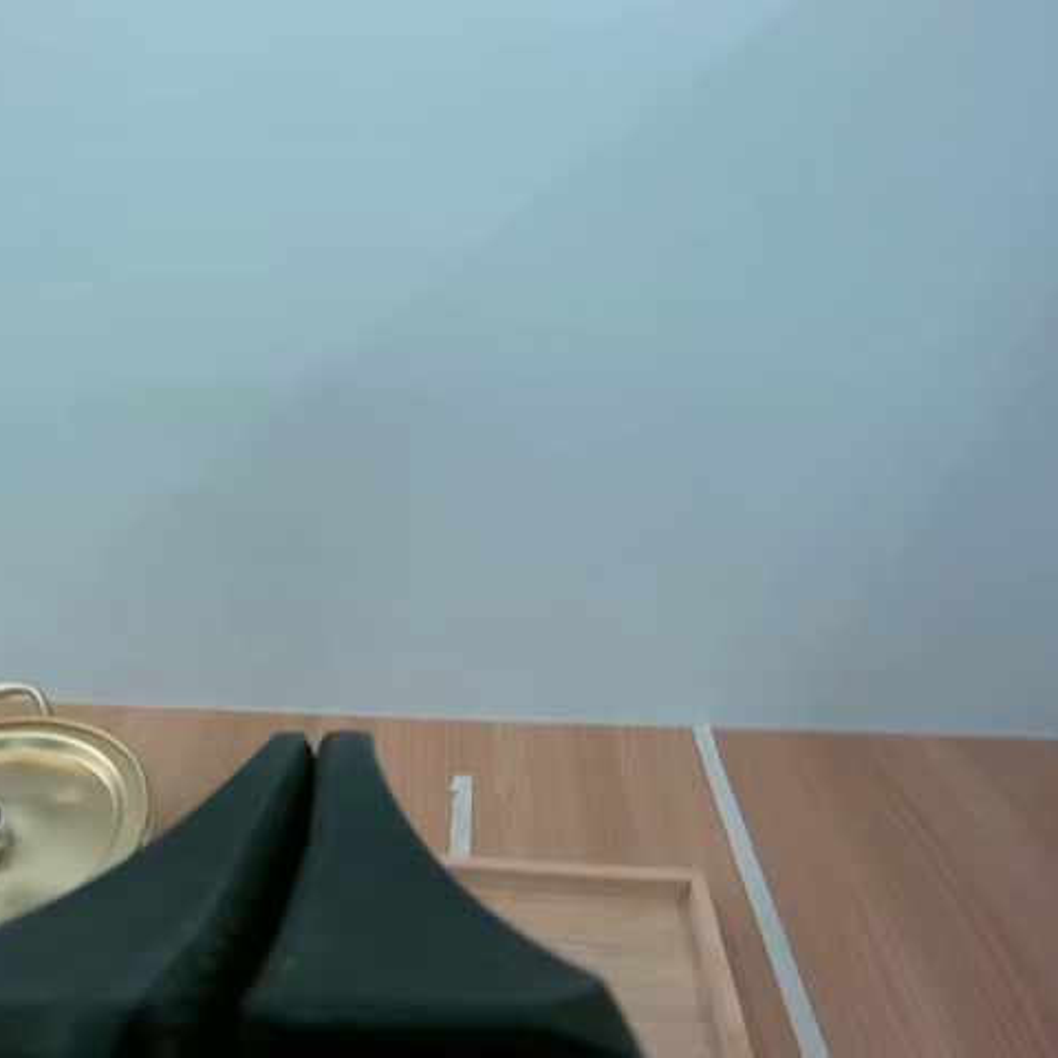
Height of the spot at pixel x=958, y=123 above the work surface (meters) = 0.38
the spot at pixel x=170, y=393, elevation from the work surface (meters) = 0.24
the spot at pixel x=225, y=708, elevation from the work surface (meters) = 0.00
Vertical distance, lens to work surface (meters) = 0.38
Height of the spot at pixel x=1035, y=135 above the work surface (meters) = 0.37
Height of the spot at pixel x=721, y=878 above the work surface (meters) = 0.00
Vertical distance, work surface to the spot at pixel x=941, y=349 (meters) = 0.26
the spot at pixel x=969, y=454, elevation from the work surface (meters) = 0.20
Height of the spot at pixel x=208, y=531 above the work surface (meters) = 0.14
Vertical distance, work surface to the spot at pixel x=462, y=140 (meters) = 0.37
